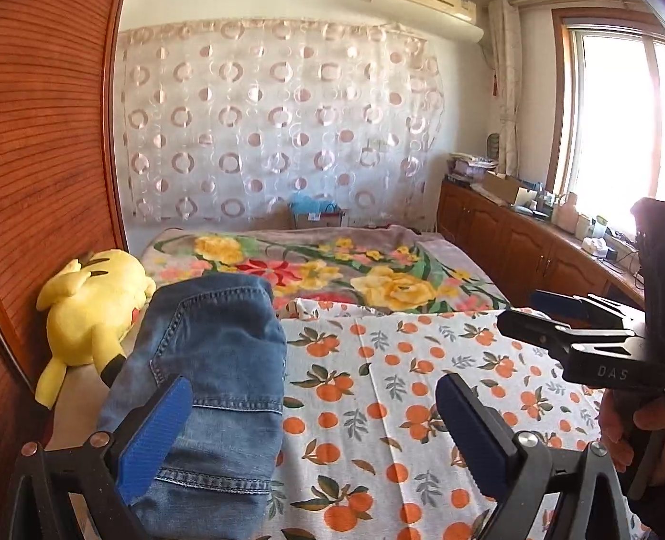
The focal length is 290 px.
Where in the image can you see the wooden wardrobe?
(33,190)

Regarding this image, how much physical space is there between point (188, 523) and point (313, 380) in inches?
7.69

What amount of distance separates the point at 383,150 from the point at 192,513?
6.814 feet

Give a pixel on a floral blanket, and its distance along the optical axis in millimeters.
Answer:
[344,272], 1075 millimeters

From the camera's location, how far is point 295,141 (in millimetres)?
1776

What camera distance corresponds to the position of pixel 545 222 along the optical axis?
56.20 inches

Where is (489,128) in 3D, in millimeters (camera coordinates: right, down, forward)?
(1248, -1141, 1932)

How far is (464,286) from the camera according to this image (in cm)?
110.5

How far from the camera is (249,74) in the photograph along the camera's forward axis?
4.900 ft

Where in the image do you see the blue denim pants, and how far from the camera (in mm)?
[215, 381], 209 mm

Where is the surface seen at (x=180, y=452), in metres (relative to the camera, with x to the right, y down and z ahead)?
(-0.095, 0.114, 0.143)

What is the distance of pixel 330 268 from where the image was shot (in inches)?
42.78

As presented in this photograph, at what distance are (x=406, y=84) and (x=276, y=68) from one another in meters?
0.864

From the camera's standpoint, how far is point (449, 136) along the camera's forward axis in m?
1.947

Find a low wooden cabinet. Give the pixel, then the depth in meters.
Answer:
(535, 248), 1.354 meters

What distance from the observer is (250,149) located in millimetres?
1724

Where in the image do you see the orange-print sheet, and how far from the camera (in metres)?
[416,405], 0.275 metres

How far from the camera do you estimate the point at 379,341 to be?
0.361 m

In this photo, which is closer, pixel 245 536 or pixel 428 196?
pixel 245 536

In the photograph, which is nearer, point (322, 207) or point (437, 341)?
point (437, 341)

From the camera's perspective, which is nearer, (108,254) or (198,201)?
(108,254)

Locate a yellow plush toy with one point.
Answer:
(91, 319)

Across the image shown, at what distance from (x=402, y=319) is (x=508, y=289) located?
1.474 metres
